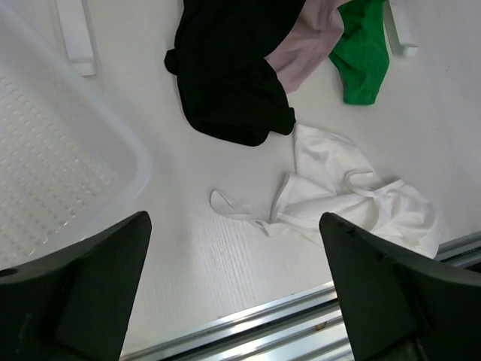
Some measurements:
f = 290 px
The lateral offset of the white basket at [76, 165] from the gripper fingertips is 20 cm to the left.
Taken left-right from the claw, the black fabric at [233, 94] is located 1 cm to the left.
Relative to the gripper, the pink garment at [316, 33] is on the right.
Distance from the fingertips to the white cloth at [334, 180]: 32 cm.
Measured from the camera, the black fabric at [233, 94] is 38 cm away.
